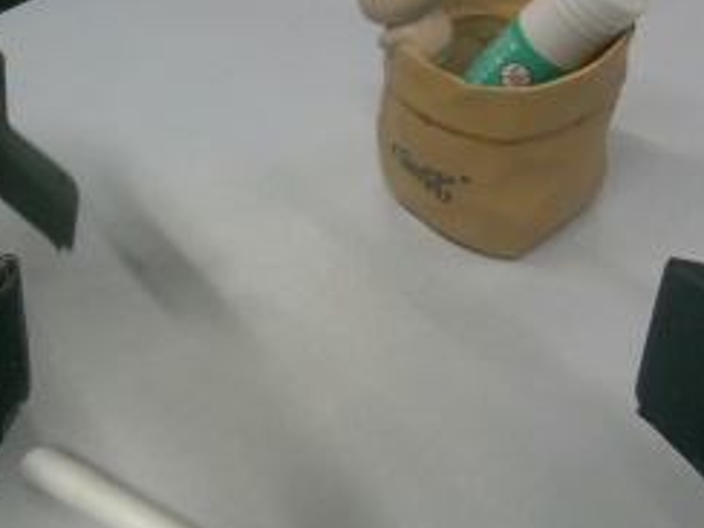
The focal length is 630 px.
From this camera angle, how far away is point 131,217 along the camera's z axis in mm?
285

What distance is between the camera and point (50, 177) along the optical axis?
0.17m

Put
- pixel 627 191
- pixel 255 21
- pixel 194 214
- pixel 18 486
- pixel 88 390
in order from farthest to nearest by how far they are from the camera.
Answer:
pixel 255 21 → pixel 194 214 → pixel 627 191 → pixel 88 390 → pixel 18 486

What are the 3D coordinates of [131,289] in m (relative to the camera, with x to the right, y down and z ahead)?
(-0.093, 0.011, 0.255)

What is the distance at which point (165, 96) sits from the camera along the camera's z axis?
34.9cm

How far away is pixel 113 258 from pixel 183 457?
0.10 meters

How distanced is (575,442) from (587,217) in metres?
0.09

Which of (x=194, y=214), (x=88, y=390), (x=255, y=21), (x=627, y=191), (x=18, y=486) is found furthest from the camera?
(x=255, y=21)

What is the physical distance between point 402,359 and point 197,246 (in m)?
0.10

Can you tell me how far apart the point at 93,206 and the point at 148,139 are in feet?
0.17

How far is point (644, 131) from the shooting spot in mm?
280

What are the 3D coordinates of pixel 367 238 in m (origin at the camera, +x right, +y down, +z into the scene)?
(0.006, -0.011, 0.259)

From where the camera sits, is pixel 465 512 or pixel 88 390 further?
pixel 88 390

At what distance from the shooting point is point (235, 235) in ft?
0.88

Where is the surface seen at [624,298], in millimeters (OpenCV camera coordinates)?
(91, 11, 227)

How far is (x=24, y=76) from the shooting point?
0.39m

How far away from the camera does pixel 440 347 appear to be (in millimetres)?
222

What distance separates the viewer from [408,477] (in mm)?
194

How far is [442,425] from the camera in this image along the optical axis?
204 mm

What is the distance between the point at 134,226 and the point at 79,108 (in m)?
0.12

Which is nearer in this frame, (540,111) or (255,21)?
(540,111)

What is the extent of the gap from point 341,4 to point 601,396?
28.7 cm

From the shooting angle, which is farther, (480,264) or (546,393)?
(480,264)
